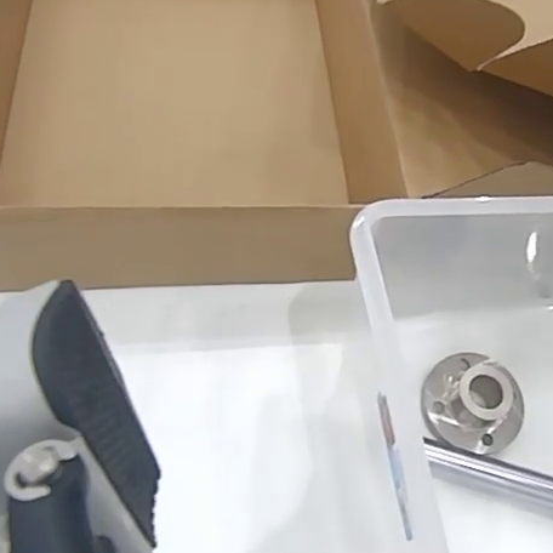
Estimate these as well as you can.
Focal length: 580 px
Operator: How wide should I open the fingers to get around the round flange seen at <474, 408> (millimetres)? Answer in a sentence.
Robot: The estimated width of the round flange seen at <474, 408> is 56 mm.
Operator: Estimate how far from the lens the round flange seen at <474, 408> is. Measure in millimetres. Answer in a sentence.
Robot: The photo places the round flange seen at <474, 408> at a depth of 305 mm.
